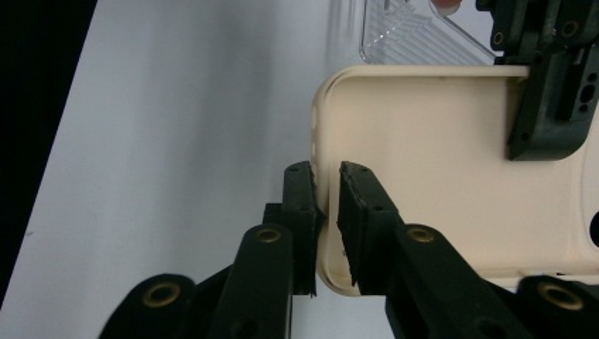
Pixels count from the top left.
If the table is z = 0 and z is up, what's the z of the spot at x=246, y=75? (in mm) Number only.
0
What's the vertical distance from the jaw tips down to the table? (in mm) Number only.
88
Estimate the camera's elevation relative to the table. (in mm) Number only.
178
